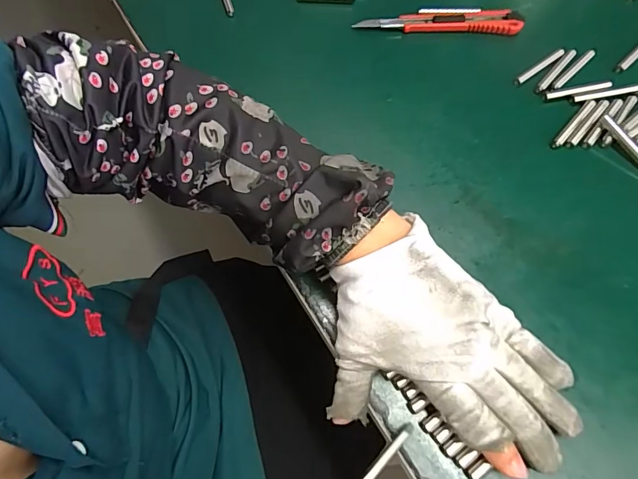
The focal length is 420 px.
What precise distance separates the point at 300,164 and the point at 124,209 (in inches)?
38.58

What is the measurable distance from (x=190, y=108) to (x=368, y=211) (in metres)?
0.122

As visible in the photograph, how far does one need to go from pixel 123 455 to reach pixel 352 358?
15.1 cm

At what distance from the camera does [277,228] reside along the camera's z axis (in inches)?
10.11

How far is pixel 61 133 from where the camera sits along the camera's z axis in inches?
8.41

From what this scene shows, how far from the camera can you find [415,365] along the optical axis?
249 mm

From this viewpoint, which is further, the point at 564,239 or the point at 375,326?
the point at 564,239

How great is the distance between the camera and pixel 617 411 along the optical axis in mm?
270

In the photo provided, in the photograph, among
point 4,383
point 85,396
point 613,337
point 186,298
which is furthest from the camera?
point 186,298

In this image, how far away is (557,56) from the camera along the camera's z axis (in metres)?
0.383

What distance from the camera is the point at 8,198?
0.217 metres

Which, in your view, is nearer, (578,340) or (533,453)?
(533,453)

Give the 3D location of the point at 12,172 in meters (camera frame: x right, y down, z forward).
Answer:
(-0.160, -0.035, 0.208)

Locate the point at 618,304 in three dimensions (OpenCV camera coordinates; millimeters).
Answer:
(201, 43, 294)

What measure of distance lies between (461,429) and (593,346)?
11.2cm

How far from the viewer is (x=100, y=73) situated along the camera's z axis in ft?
0.734

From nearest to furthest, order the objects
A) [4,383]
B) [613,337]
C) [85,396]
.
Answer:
[4,383], [85,396], [613,337]

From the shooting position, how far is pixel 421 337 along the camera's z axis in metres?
0.248

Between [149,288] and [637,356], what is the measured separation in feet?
1.377

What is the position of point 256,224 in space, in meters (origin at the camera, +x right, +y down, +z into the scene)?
(-0.041, -0.010, 0.267)

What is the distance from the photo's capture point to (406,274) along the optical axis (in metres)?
0.253

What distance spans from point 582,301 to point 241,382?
0.322 metres

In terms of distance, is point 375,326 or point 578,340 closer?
point 375,326
